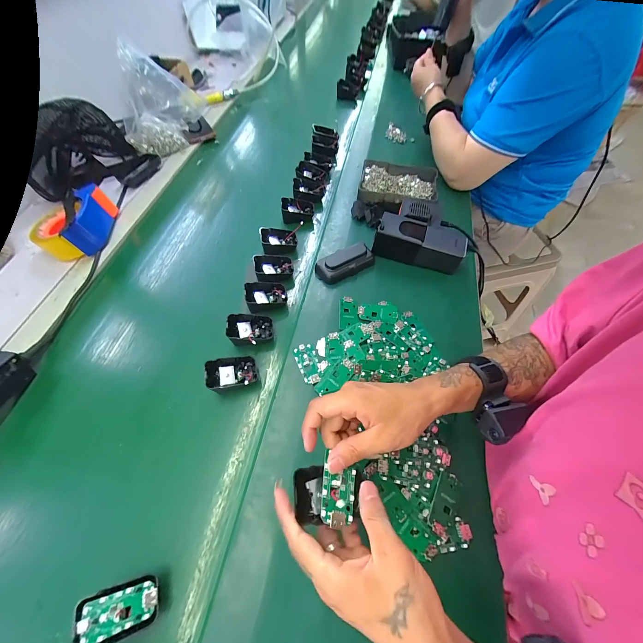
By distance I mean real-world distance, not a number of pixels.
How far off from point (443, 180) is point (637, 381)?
0.568 m

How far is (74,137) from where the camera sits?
27.33 inches

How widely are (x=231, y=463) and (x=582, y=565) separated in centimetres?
34.4

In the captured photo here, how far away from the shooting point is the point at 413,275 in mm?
533

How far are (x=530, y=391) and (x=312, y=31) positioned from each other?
6.262 ft

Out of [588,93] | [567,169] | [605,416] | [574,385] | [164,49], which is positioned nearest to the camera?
[605,416]

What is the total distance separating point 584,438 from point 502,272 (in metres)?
0.758

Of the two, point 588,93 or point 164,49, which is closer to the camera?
point 588,93

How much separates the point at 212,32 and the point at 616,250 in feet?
8.527

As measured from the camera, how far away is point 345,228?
57.7cm

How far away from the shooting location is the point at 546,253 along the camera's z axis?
90.7cm

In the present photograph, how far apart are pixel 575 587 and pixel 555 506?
0.170 ft

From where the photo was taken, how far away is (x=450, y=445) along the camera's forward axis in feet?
1.301

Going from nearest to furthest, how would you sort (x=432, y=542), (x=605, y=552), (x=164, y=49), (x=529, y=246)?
(x=605, y=552)
(x=432, y=542)
(x=529, y=246)
(x=164, y=49)

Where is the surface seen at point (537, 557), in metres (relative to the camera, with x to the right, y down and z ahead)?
(0.187, 0.204, 0.245)

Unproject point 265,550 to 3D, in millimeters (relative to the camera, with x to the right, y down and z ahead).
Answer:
(-62, 255, 315)

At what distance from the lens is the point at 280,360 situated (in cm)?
43.6

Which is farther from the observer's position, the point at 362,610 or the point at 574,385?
the point at 574,385

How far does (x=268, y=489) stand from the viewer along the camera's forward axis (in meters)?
0.342

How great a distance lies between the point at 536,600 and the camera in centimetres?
25.5

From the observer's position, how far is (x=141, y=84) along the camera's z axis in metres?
0.645

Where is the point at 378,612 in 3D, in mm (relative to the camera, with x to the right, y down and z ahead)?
(40, 203, 197)

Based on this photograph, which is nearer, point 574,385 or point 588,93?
point 574,385
